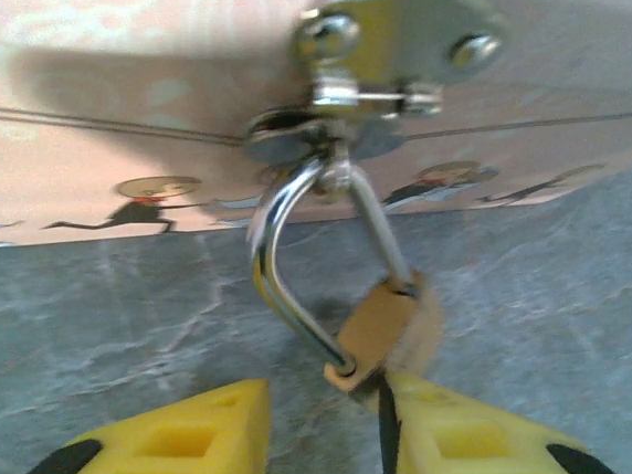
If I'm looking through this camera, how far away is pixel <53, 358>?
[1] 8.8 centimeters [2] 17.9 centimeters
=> [1]
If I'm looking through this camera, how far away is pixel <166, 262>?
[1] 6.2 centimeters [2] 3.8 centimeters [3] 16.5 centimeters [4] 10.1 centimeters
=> [4]
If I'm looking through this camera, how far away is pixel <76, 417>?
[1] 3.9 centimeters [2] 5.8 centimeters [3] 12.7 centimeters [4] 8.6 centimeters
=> [4]
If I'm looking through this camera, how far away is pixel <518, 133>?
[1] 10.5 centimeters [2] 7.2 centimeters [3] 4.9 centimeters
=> [2]
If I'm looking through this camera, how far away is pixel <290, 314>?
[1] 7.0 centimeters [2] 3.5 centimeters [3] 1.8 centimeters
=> [1]
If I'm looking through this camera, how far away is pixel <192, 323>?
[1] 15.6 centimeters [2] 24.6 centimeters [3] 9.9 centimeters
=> [3]
